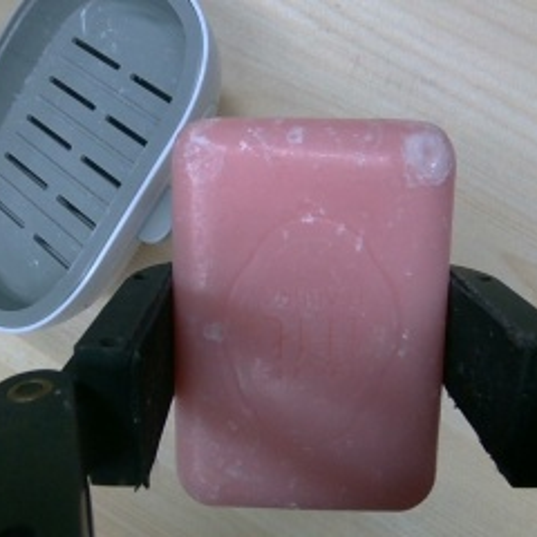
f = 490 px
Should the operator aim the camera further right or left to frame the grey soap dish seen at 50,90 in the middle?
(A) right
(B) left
(B)
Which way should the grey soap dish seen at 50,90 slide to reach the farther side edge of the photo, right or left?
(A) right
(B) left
(A)
